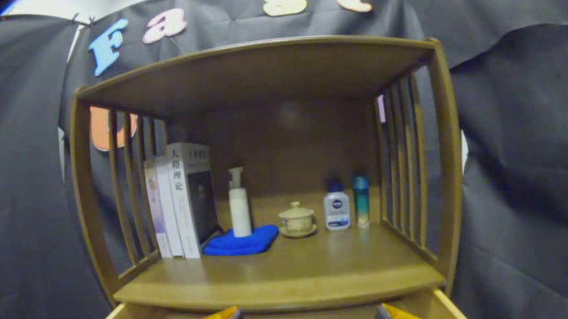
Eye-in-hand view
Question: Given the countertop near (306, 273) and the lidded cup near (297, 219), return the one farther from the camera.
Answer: The lidded cup.

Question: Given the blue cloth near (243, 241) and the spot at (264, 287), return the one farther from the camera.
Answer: The blue cloth near (243, 241).

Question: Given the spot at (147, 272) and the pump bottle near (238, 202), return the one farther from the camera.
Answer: The pump bottle near (238, 202).

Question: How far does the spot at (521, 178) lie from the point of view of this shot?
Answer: 55.0cm.

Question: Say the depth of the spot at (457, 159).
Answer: 27.4cm.

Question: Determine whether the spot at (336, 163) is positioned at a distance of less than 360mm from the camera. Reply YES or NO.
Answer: NO.

